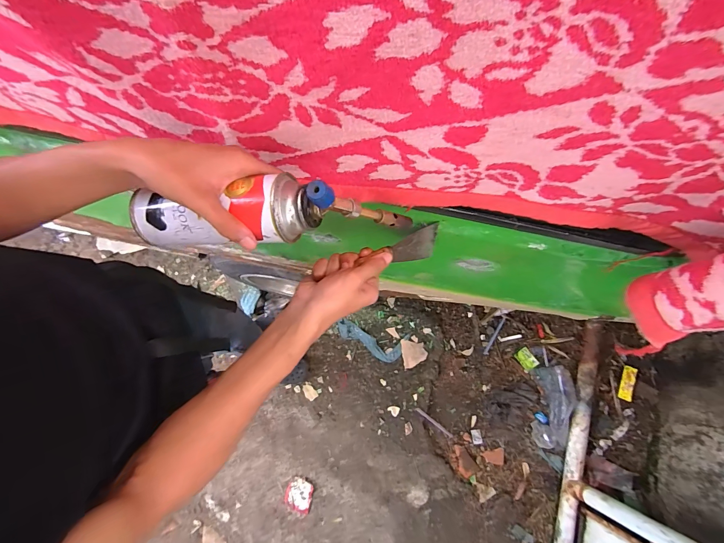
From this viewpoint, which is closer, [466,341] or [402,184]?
[402,184]

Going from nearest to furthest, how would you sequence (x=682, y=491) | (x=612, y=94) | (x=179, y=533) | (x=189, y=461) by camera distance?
(x=612, y=94)
(x=189, y=461)
(x=682, y=491)
(x=179, y=533)

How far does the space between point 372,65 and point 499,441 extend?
4.397 feet

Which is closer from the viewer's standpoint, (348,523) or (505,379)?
(348,523)

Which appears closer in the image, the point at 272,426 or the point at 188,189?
the point at 188,189

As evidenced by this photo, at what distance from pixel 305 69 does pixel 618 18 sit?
0.21 metres

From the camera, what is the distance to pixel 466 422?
124.7 centimetres

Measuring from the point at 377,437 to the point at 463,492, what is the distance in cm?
34.7

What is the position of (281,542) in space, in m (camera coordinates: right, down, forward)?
(-0.278, 0.935, 1.152)

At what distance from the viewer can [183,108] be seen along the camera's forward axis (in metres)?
0.32

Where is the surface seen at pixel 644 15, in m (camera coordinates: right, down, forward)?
(0.162, -0.147, 0.192)

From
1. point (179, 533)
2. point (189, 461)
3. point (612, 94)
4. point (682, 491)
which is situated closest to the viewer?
point (612, 94)

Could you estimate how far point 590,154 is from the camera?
29.5 centimetres

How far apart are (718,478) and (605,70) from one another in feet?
4.41

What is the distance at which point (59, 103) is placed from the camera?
0.36 metres

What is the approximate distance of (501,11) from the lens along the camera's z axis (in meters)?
0.21

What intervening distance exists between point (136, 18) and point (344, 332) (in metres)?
1.14

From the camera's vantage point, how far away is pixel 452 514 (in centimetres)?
114.7

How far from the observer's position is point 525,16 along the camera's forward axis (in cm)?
20.7

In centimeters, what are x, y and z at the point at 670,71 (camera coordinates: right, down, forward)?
(20.1, -13.0, 21.8)

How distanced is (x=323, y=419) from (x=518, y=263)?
997mm

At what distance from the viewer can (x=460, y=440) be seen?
123.0 centimetres

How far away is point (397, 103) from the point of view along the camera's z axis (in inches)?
11.25
